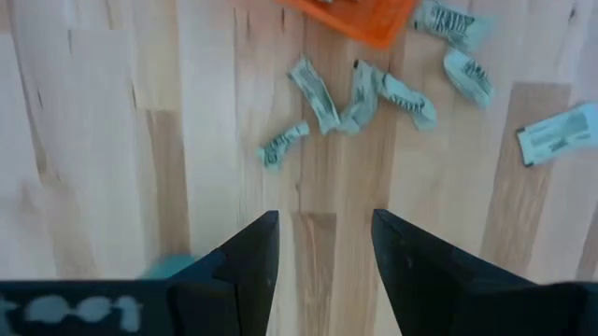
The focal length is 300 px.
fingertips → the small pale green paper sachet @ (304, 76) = 5.9 inches
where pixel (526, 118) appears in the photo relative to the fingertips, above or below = above
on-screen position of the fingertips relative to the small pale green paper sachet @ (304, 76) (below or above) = below
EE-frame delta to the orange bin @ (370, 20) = 1.6 inches right, 3.3 inches up, 5.8 inches forward
